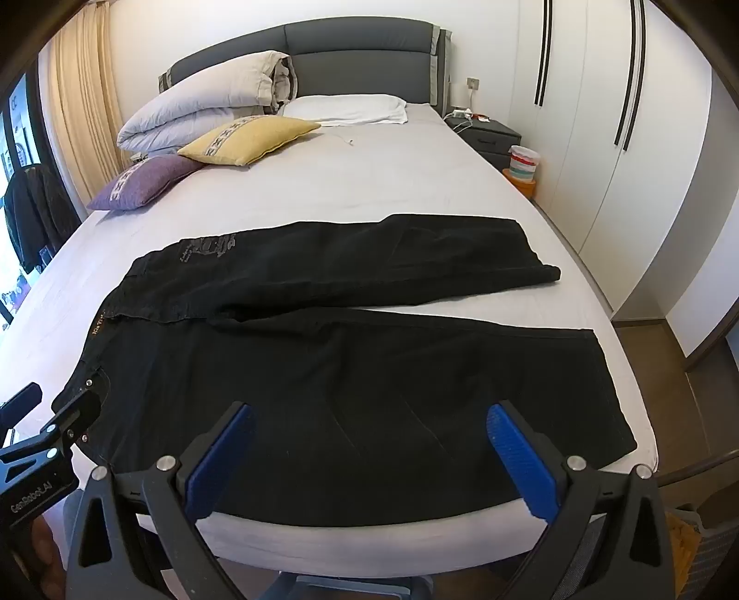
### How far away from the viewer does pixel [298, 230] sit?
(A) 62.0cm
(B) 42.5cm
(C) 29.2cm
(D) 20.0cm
B

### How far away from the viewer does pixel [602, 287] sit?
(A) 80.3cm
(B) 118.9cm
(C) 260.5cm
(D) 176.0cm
B

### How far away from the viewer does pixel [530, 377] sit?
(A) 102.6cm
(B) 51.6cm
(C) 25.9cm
C

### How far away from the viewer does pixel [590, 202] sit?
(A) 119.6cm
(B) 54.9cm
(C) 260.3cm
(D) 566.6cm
A

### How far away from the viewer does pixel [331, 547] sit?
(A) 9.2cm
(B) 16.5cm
B

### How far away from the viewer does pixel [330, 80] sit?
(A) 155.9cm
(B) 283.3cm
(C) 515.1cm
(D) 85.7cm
A

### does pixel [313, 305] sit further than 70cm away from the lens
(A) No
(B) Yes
A

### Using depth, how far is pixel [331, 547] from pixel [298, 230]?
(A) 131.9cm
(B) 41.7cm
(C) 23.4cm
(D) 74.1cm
B

